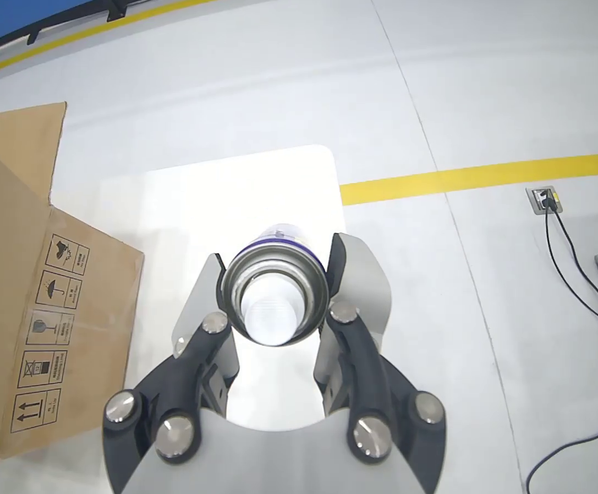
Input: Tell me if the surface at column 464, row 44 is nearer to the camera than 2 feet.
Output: no
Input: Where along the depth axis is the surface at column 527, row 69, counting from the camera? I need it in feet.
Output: roughly 4.1 feet
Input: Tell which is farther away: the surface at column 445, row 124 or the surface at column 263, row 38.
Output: the surface at column 263, row 38
